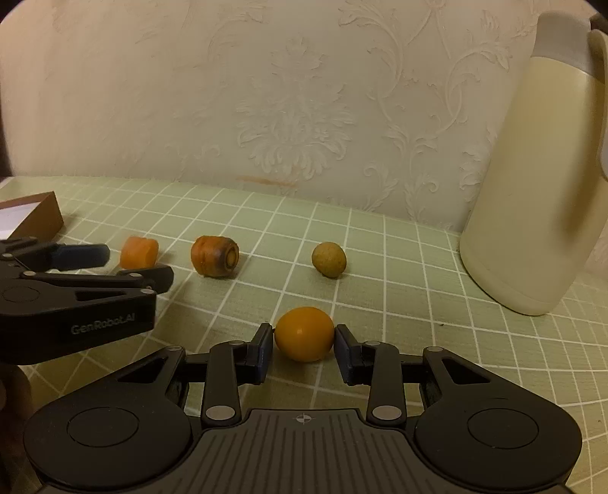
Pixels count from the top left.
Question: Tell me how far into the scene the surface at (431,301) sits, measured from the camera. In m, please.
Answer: Approx. 0.21 metres

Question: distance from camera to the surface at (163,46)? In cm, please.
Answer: Approx. 25 centimetres

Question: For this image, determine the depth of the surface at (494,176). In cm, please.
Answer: Approx. 20 centimetres

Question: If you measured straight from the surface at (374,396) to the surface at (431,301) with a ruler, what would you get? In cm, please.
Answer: Approx. 17 centimetres

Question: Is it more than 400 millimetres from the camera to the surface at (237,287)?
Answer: No

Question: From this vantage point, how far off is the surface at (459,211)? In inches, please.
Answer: Approx. 12 inches

